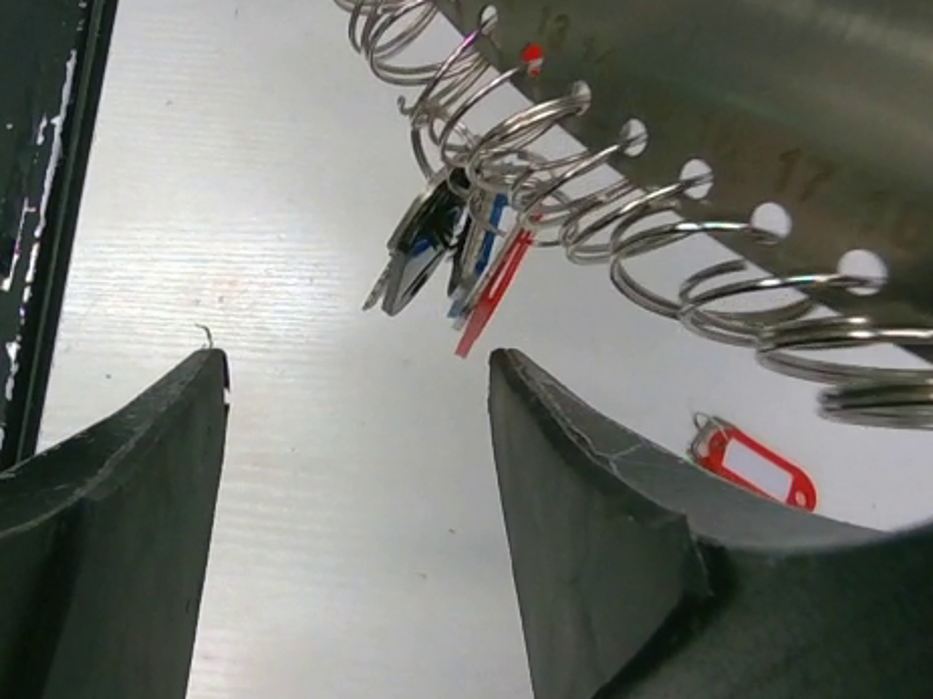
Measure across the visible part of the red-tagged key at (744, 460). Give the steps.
Actual size ≈ 5.3 cm
Endpoints: (698, 435), (817, 499)
Size in the image = √((817 - 698)² + (499 - 435)²) = 135 px
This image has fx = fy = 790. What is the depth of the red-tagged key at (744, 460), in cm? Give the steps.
Distance = focal length × actual size / size in the image = 790 × 5.3 / 135 = 31.0 cm
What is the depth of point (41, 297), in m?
0.341
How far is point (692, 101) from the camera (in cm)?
8.4
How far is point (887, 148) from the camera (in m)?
0.069
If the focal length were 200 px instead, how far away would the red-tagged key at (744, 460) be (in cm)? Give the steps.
Distance = focal length × actual size / size in the image = 200 × 5.3 / 135 = 7.9 cm
